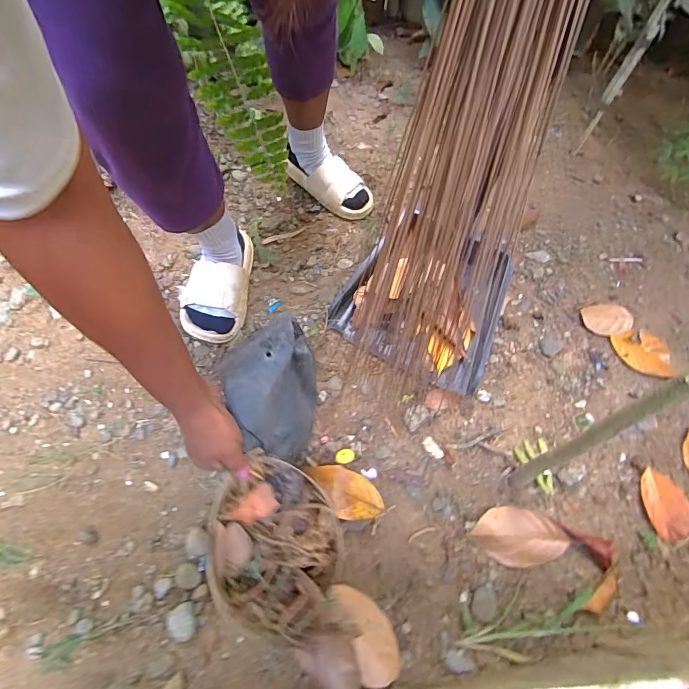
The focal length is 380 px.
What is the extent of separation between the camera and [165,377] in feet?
1.08

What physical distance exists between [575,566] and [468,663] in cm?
19.3

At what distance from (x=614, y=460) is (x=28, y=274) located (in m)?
0.74

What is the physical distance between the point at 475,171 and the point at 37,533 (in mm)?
963

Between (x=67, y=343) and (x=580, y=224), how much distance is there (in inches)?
38.44

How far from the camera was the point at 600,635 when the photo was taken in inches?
19.93

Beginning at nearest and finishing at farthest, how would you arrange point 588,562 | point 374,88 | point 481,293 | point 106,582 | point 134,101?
point 134,101
point 106,582
point 588,562
point 481,293
point 374,88

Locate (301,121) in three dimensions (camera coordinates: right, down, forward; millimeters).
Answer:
(-79, -409, 697)

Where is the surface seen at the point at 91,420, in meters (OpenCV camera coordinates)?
(-0.379, 0.113, 0.571)

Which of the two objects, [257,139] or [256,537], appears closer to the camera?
[256,537]

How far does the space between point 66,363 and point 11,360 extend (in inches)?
3.23

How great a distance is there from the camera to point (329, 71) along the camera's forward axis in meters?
0.59

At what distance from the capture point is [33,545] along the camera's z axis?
49.4 centimetres

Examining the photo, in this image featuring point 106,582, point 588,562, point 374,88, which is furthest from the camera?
point 374,88

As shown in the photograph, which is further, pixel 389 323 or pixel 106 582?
pixel 389 323

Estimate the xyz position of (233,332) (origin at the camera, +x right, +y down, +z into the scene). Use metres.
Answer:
(-0.187, -0.020, 0.643)

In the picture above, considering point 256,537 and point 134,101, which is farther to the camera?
point 256,537

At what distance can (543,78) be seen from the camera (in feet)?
2.37

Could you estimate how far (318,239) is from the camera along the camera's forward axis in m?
0.77

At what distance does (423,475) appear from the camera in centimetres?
58.1

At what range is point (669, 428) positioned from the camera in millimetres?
607

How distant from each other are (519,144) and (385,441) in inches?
24.78

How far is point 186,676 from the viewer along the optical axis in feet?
1.47
